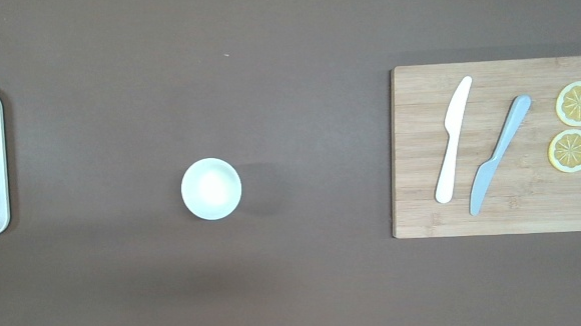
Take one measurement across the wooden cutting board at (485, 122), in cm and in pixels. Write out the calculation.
Physical size ≈ 23.9 cm
Opposite edges: (484, 62), (488, 234)
Apparent size = √((488 − 484)² + (234 − 62)²) = 172 px
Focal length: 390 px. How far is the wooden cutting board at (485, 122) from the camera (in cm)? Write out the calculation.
Depth = focal length × physical size / apparent size = 390 × 23.9 / 172 = 54.2 cm
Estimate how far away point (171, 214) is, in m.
0.57
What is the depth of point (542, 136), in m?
0.53
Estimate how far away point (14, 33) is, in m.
0.55
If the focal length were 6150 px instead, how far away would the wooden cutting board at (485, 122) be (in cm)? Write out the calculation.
Depth = focal length × physical size / apparent size = 6150 × 23.9 / 172 = 854.6 cm
